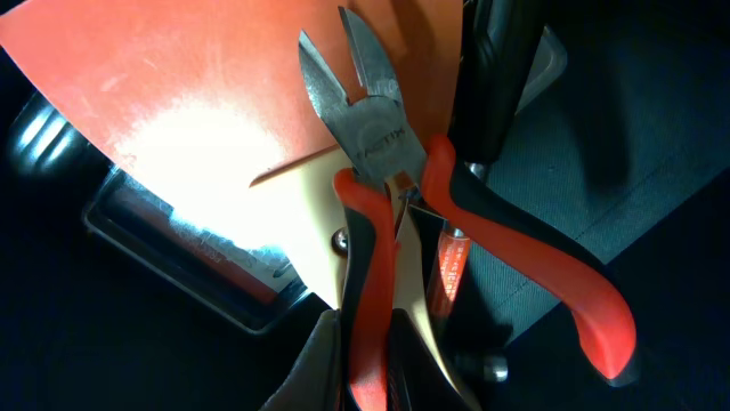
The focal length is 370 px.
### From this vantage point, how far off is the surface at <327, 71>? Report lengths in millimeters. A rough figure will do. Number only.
73

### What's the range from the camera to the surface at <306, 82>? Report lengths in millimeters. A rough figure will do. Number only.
75

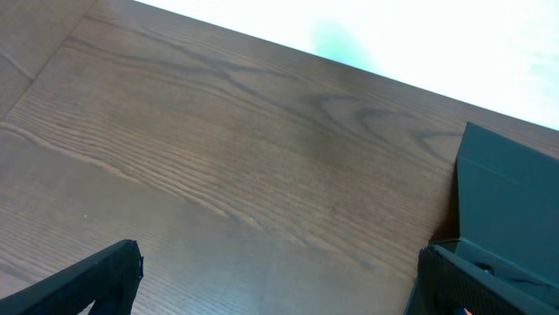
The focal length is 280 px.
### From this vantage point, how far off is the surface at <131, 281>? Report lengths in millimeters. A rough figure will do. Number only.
90

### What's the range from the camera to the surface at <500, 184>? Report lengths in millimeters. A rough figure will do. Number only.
472

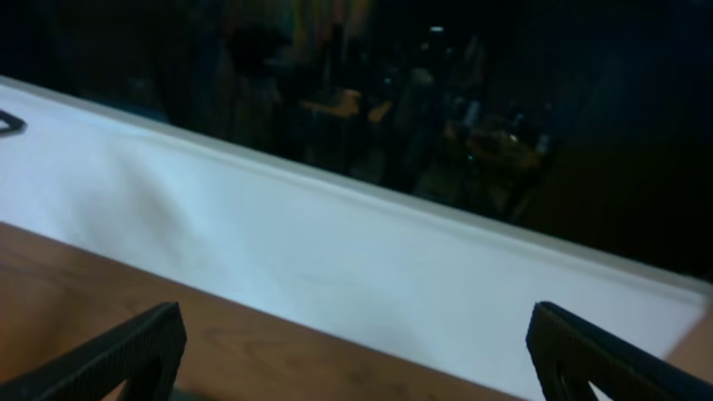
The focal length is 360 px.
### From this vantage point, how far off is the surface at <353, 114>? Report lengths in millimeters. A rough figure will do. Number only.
677

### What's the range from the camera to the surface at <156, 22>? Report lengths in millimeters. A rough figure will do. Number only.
694

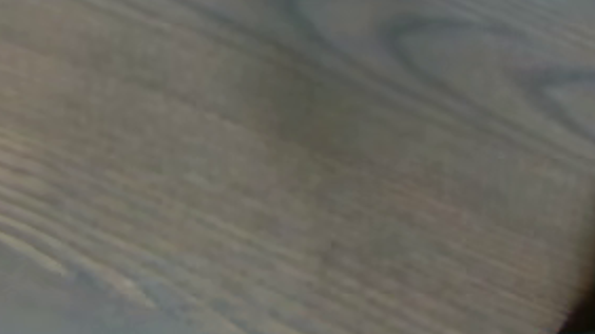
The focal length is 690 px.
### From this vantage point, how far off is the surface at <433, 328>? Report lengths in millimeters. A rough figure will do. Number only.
476

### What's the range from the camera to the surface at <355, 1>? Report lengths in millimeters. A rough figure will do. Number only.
540

